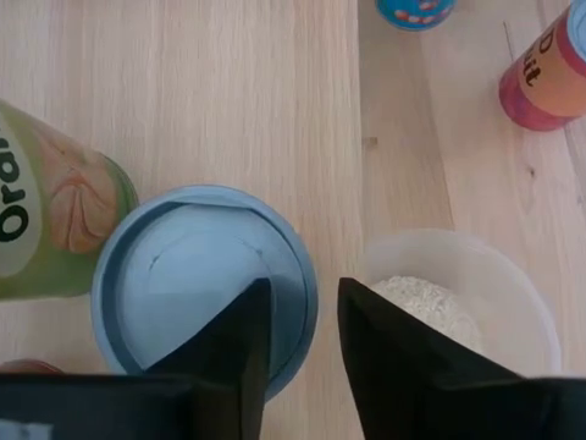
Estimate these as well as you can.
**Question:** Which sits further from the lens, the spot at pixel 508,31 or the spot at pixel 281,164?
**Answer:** The spot at pixel 508,31

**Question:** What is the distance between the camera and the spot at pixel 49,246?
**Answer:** 121 mm

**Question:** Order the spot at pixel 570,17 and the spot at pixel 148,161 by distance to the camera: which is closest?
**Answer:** The spot at pixel 148,161

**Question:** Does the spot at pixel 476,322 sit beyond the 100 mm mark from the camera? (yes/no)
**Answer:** Yes

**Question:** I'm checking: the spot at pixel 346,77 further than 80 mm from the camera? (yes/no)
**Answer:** Yes

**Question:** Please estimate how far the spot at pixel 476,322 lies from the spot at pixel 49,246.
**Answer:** 276 mm

